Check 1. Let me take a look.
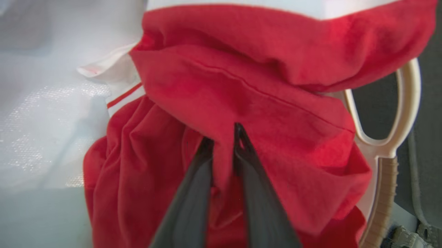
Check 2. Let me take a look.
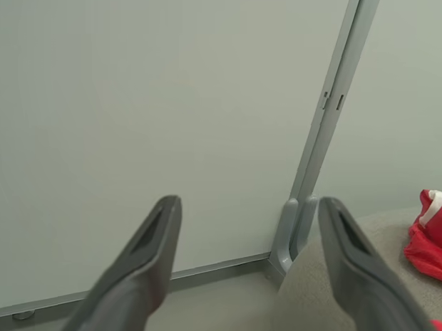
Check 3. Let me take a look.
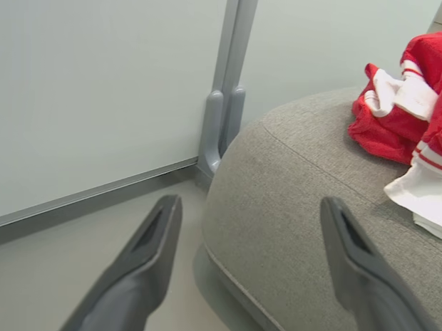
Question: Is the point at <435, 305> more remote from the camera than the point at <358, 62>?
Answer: no

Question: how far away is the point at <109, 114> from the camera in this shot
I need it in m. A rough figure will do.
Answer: 0.59

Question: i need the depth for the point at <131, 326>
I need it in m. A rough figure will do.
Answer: 0.07

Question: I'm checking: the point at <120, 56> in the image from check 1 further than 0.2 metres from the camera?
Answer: no

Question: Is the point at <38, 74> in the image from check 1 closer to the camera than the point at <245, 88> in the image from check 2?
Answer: yes

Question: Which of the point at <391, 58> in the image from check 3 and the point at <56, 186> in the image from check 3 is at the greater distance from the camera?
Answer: point at <391, 58> in the image from check 3

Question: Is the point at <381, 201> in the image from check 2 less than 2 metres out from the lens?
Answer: yes

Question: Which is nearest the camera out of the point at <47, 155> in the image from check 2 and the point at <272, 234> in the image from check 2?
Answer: point at <47, 155> in the image from check 2

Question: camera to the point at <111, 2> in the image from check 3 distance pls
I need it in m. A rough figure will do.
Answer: 0.49

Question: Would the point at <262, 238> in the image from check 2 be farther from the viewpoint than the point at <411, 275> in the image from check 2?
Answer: yes

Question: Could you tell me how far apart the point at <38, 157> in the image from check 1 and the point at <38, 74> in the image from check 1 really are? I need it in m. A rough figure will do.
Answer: 0.06

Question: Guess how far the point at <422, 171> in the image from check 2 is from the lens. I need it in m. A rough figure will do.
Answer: 1.07

